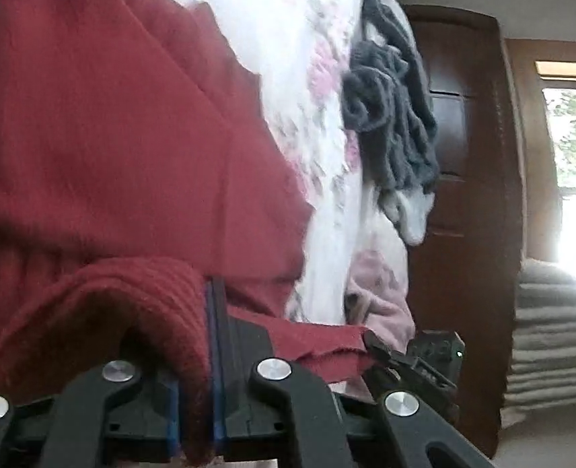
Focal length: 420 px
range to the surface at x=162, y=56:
11 inches
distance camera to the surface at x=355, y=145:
36 inches
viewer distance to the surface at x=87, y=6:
8 inches
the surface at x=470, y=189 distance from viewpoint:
56 inches
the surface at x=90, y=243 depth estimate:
8 inches
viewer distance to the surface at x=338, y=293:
33 inches
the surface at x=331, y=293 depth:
30 inches
